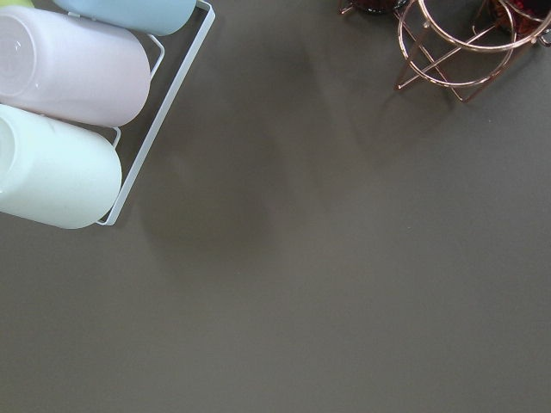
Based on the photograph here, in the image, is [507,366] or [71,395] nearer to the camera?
[507,366]

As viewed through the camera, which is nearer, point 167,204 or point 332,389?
point 332,389

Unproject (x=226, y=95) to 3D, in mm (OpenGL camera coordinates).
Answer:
(-46, 106, -377)

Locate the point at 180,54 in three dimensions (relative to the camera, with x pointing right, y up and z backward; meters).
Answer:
(-0.091, 0.148, -0.383)

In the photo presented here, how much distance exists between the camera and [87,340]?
369 millimetres

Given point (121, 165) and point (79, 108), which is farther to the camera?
point (121, 165)

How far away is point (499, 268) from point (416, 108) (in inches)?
6.13

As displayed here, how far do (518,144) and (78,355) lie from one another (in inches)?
17.24

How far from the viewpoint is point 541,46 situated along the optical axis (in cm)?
35.3

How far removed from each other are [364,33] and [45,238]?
357 millimetres

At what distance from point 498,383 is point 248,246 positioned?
9.46 inches

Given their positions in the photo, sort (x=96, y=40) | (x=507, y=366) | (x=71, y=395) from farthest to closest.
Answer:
1. (x=71, y=395)
2. (x=507, y=366)
3. (x=96, y=40)

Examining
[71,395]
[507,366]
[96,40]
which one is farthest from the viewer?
[71,395]

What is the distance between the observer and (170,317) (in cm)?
36.4

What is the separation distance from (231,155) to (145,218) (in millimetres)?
100

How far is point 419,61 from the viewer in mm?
362

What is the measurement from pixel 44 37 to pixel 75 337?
0.878 feet

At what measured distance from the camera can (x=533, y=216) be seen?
0.341 m

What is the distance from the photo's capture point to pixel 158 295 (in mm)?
367

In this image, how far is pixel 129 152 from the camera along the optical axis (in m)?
0.380

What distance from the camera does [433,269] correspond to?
34.6cm

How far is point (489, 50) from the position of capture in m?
0.274

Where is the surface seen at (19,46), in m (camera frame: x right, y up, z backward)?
(-0.143, 0.091, -0.222)
